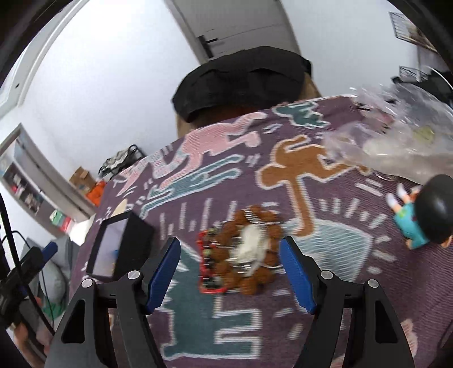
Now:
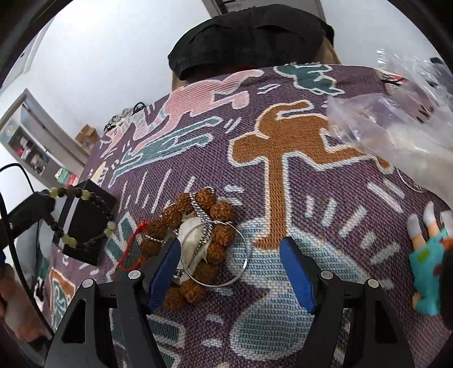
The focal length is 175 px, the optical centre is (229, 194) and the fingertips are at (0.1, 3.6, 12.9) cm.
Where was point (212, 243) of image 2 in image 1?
[271, 237]
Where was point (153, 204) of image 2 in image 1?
[201, 226]
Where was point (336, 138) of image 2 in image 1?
[330, 159]
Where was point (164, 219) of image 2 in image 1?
[222, 232]
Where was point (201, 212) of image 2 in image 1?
[257, 219]
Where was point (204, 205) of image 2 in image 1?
[258, 215]
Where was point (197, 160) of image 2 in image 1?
[233, 189]
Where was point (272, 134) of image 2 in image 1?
[286, 164]
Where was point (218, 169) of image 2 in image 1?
[253, 193]
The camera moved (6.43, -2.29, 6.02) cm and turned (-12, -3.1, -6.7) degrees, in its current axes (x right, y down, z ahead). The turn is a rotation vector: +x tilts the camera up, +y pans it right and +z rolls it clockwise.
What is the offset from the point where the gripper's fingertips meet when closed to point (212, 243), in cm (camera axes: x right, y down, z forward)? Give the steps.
Same point in image 1: (271, 237)
Lens distortion: small
With the camera's turn undone = (271, 237) rotated by (12, 3.1, 6.7) degrees = (277, 205)
Parallax in x = 277 - 212 = 65 px
Pixels from centre = 277 - 229 = 48 px
Depth = (focal length * move right - pixels from centre * move ahead) / parallax = (175 * 6.43 - 48 * 6.02) / 65 = (1125.25 - 288.96) / 65 = 836.29 / 65 = 12.9 cm
Right of the camera = (x - centre x) * depth / focal length = (212 - 229) * 12.9 / 175 = -1.3 cm
Down from the camera = (y - centre y) * depth / focal length = (243 - 194) * 12.9 / 175 = 3.6 cm
Offset = (right, down, depth) - fingertips = (-1.3, 3.6, 12.9) - (0.1, 3.6, 12.9) = (-1.4, 0.0, 0.0) cm
Between the fingers? yes
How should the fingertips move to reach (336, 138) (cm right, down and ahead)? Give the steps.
Same point in image 1: (330, 159)
Lens distortion: too large to triangulate
Estimated depth ≈ 13.7 cm
Right of the camera ≈ 10.1 cm
Down from the camera ≈ -5.3 cm
Offset = (right, down, depth) - fingertips = (10.1, -5.3, 13.7) - (0.1, 3.6, 12.9) = (10.0, -8.9, 0.8) cm
Between the fingers? no
